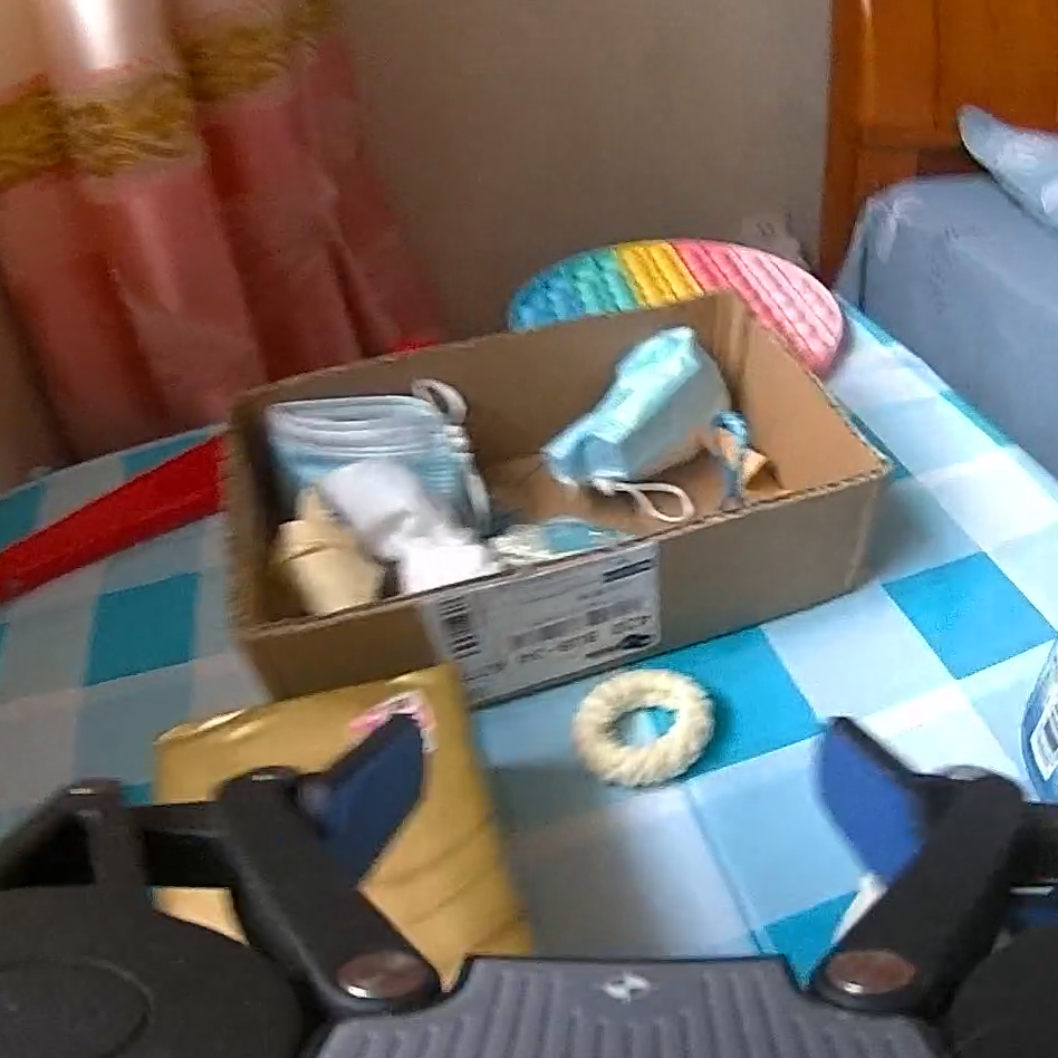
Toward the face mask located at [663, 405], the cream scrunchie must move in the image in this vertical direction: up.
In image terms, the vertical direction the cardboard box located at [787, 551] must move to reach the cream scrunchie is down.
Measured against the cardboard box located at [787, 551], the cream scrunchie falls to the left in the image.
